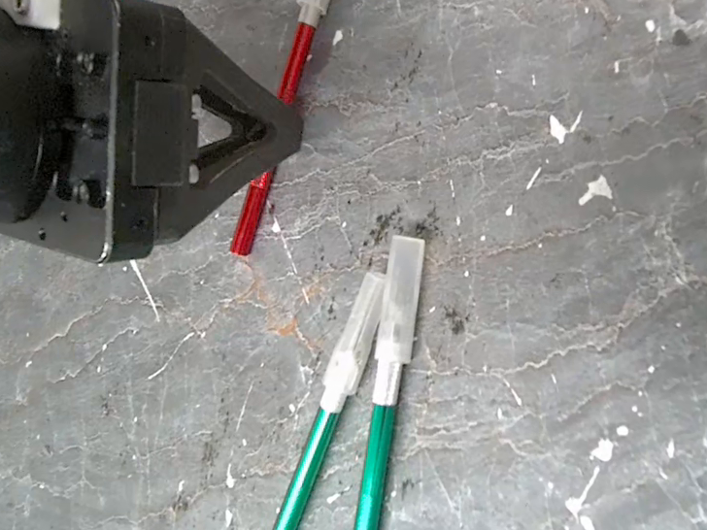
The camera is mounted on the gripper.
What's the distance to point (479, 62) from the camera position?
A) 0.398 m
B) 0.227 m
B
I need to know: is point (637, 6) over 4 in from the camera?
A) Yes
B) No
A
